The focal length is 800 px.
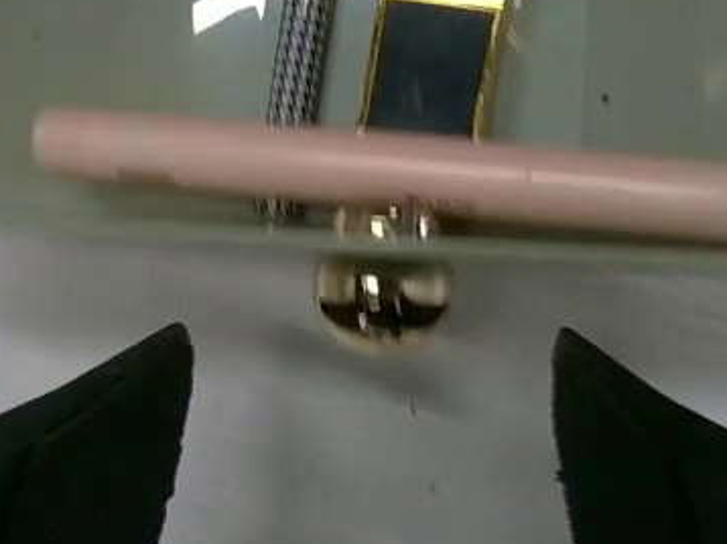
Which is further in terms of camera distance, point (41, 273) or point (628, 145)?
point (41, 273)

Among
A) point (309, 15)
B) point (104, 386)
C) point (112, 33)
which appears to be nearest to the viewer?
point (104, 386)

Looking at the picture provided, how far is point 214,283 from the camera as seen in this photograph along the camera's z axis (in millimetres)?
188

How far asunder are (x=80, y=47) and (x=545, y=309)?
0.12 m

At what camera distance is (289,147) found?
136mm

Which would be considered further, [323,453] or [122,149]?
[323,453]

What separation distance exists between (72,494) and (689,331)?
0.13 m

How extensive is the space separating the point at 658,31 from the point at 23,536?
0.15 m

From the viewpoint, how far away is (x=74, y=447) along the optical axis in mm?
101

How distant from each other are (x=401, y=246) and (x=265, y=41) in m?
0.08

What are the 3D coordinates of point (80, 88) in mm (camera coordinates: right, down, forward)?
(-67, -44, 192)

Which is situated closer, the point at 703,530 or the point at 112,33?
the point at 703,530

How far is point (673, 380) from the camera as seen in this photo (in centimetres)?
16.9

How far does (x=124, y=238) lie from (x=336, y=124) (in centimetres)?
5.9

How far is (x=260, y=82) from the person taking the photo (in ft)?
0.60

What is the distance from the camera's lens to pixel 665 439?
9.2 centimetres

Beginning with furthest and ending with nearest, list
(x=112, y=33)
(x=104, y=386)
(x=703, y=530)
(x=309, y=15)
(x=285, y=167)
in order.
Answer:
1. (x=112, y=33)
2. (x=309, y=15)
3. (x=285, y=167)
4. (x=104, y=386)
5. (x=703, y=530)

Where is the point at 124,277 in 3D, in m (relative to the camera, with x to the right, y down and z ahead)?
(-0.057, 0.001, 0.192)

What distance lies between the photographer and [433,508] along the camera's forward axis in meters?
0.18

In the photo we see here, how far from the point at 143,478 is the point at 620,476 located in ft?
0.24

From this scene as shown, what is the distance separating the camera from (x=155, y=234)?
7.46 inches

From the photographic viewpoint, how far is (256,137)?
0.452 ft

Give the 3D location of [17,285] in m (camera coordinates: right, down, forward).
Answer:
(-0.084, 0.003, 0.198)
